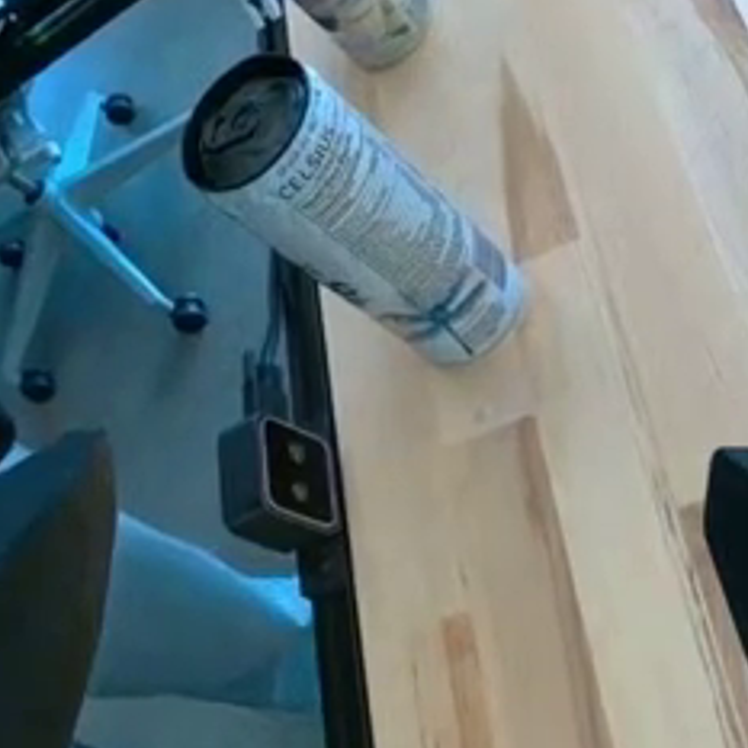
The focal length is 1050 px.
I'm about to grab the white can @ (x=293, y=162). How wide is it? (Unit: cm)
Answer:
5.2 cm
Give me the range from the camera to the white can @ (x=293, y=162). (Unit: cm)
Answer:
34.4 cm
